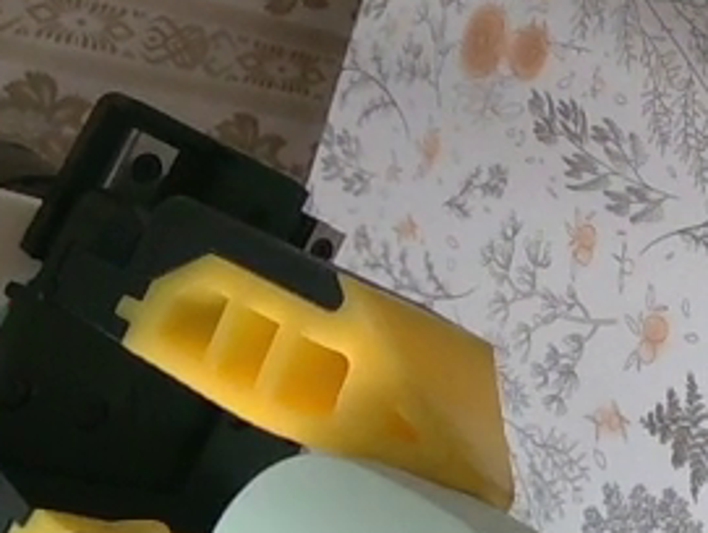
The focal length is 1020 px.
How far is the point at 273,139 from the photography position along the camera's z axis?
0.745 m

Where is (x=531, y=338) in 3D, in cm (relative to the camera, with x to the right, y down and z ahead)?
(8.2, 3.3, 46.7)

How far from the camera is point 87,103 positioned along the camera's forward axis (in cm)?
68.3

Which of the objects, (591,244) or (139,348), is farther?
(591,244)

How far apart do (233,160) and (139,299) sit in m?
0.043

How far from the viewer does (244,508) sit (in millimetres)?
144

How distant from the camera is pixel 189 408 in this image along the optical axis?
0.208 metres

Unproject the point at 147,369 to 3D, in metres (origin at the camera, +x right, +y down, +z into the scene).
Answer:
(-0.038, 0.019, 0.201)

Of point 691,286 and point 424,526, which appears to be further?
point 691,286

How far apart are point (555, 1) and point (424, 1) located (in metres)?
0.121

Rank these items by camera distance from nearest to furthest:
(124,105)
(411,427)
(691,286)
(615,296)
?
(411,427), (124,105), (691,286), (615,296)

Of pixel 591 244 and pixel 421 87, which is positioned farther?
pixel 421 87

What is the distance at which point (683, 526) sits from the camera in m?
0.379

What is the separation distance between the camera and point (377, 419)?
14.8 cm

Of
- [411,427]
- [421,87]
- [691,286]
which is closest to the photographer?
[411,427]

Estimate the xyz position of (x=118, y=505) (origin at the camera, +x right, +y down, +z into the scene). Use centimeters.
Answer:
(-4.0, 4.1, 19.1)

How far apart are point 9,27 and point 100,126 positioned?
1.611 ft

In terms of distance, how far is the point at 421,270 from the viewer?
553 mm

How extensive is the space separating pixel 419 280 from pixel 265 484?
415 mm

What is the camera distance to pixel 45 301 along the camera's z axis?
0.189m

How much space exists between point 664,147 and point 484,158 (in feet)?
0.410

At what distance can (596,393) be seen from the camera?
1.401 ft

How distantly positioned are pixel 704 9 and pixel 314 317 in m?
0.296
